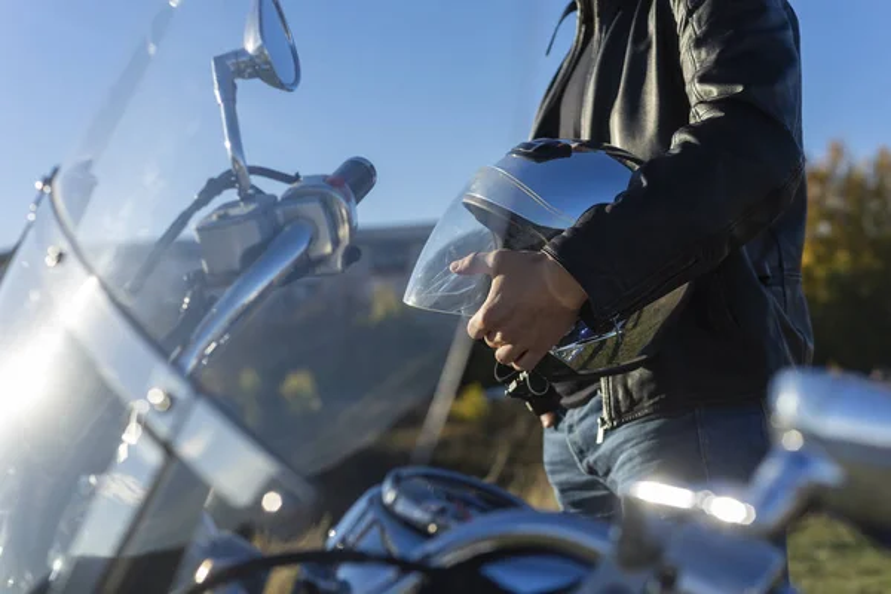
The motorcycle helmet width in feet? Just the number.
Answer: 0.9
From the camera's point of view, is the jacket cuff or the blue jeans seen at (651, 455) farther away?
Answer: blue jeans
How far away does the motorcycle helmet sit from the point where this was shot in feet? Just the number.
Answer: 5.9
